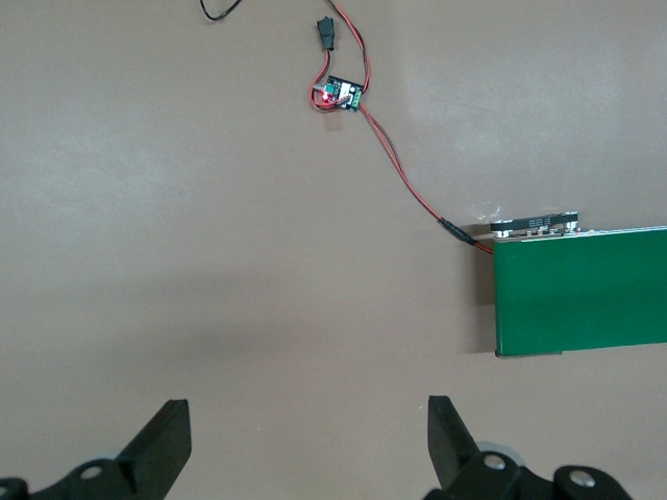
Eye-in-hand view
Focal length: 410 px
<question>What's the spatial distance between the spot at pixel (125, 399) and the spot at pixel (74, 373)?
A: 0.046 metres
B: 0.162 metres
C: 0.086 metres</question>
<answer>C</answer>
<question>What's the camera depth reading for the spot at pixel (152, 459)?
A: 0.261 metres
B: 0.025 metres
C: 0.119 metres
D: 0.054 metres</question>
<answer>C</answer>
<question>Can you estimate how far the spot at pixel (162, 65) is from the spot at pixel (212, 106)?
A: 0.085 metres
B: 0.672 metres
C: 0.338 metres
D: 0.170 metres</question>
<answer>A</answer>
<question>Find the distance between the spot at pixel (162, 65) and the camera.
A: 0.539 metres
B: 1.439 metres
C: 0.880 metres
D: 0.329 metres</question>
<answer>A</answer>
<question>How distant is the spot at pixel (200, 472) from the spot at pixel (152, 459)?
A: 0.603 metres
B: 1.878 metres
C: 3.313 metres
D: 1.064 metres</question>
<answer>A</answer>
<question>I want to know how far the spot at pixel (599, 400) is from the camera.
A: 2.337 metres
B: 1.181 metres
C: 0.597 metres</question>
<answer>C</answer>
